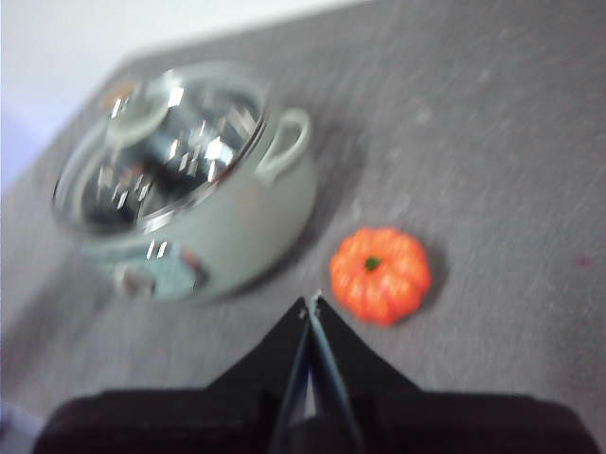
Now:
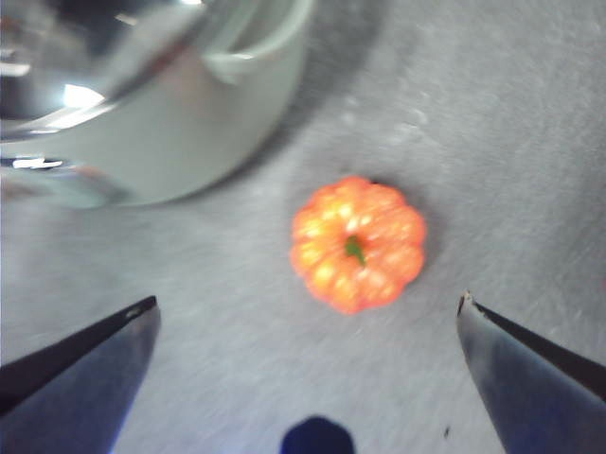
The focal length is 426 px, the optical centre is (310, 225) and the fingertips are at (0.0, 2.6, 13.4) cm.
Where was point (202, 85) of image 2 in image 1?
[253, 188]
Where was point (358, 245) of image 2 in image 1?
[375, 261]
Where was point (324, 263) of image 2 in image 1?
[355, 281]
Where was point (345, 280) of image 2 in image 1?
[372, 288]
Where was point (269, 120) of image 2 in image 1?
[300, 219]
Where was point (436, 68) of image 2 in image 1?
[407, 172]
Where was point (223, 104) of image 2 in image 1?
[267, 202]
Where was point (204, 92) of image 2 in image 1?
[255, 192]
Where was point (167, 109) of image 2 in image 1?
[233, 202]
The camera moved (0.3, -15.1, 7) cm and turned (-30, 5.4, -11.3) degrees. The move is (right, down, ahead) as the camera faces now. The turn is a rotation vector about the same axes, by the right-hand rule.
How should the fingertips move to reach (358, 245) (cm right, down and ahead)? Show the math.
Same point in image 1: (375, 261)
Lens distortion: small
Corrected for the turn = (375, 261) rotated by (30, -5.4, 11.3) degrees = (352, 37)
Disparity in y = 37 - 245 = -208 px
Pixels from centre = 37 - 225 = -188 px
Depth = (focal length · move down - pixels from centre · move ahead) / disparity = (426 · (-15.1) - (-188) · 7) / (-208) = (-6432.6 - (-1316)) / (-208) = -5116.6 / (-208) = 24.6 cm
Right of the camera = (x - centre x) · depth / focal length = (358 - 310) · 24.6 / 426 = 2.8 cm
Down from the camera = (y - centre y) · depth / focal length = (245 - 225) · 24.6 / 426 = 1.2 cm
From the fingertips = (right, down, depth) - fingertips = (2.8, 1.2, 24.6) - (0.0, 2.6, 13.4) = (2.8, -1.4, 11.2) cm
Is that point where the fingertips would close? no
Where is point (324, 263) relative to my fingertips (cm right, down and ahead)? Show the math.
Same point in image 1: (355, 281)
Lens distortion: small
Corrected for the turn = (355, 281) rotated by (30, -5.4, 11.3) degrees = (327, 55)
Disparity in y = 55 - 263 = -208 px
Pixels from centre = 55 - 225 = -170 px
Depth = (focal length · move down - pixels from centre · move ahead) / disparity = (426 · (-15.1) - (-170) · 7) / (-208) = (-6432.6 - (-1190)) / (-208) = -5242.6 / (-208) = 25.2 cm
Right of the camera = (x - centre x) · depth / focal length = (324 - 310) · 25.2 / 426 = 0.8 cm
Down from the camera = (y - centre y) · depth / focal length = (263 - 225) · 25.2 / 426 = 2.2 cm
From the fingertips = (right, down, depth) - fingertips = (0.8, 2.2, 25.2) - (0.0, 2.6, 13.4) = (0.8, -0.4, 11.8) cm
Is that point where the fingertips would close? no
